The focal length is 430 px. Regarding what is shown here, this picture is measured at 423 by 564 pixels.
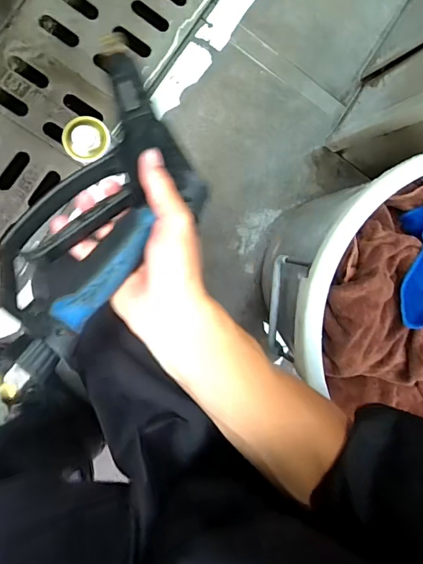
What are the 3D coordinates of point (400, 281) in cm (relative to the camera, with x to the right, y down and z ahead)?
(21.7, -0.1, 47.7)

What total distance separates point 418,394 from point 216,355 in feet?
1.190

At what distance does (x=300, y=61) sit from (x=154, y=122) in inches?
21.94

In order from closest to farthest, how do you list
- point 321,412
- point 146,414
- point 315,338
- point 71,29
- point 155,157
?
point 155,157 < point 321,412 < point 315,338 < point 146,414 < point 71,29

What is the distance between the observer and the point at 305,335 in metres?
0.437

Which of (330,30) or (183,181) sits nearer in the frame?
(183,181)

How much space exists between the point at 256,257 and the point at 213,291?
0.104 metres

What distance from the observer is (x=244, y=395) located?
1.109 feet

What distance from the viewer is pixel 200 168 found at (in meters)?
0.800

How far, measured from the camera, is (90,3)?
2.408 ft

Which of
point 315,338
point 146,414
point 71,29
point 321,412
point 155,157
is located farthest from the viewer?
point 71,29

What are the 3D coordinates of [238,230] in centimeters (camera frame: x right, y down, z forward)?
(5.3, -10.0, 82.1)

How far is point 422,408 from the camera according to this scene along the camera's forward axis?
56.5 cm

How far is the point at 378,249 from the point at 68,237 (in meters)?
0.314

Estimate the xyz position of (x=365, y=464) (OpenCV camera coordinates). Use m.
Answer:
(0.119, 0.137, 0.340)

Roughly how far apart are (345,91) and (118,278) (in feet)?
2.293

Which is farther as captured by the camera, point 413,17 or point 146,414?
point 413,17

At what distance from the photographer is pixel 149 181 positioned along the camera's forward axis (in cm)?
32.5

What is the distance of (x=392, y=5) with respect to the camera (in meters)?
0.772

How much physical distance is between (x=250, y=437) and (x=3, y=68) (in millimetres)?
736

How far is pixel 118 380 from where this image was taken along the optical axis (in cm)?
50.6

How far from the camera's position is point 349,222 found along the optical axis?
0.411 meters

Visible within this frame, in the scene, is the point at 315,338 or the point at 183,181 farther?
the point at 315,338
